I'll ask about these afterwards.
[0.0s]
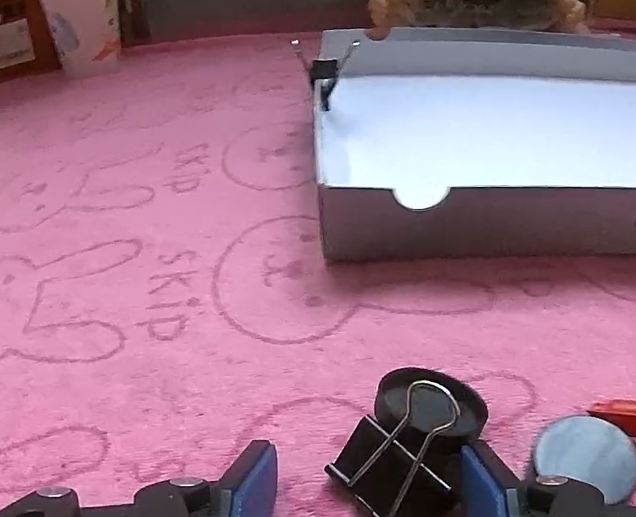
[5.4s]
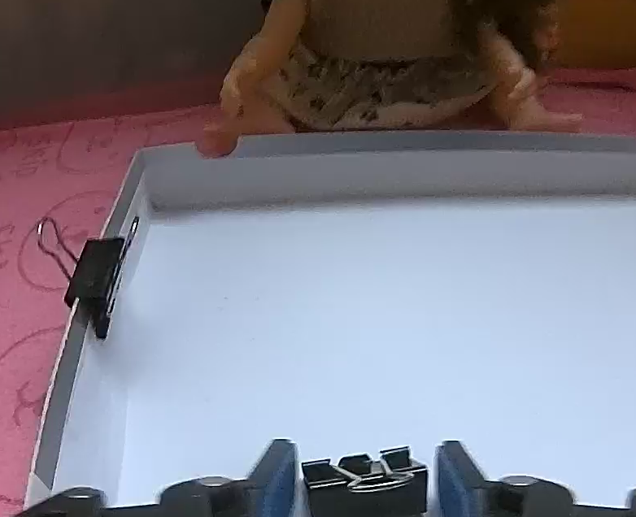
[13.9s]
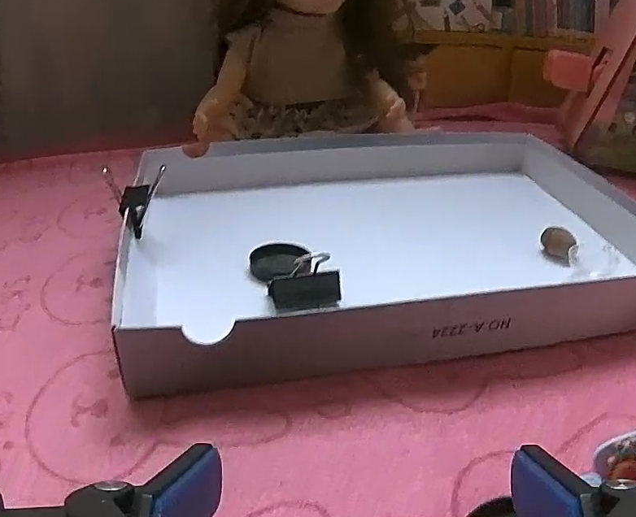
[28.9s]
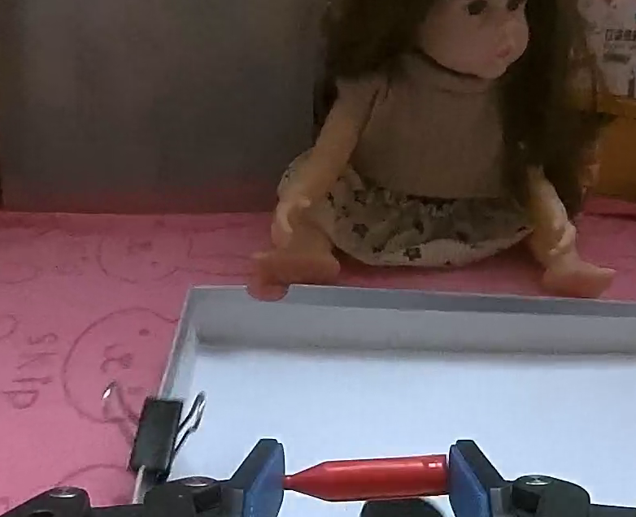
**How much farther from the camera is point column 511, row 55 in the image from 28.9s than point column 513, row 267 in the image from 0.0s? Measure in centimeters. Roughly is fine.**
8

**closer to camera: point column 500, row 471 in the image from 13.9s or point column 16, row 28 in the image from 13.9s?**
point column 500, row 471 in the image from 13.9s

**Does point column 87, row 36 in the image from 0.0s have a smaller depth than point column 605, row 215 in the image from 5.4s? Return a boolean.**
False

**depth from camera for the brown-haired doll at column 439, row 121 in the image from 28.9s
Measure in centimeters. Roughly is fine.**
34

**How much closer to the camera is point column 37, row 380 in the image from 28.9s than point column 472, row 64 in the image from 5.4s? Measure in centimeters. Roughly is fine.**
8

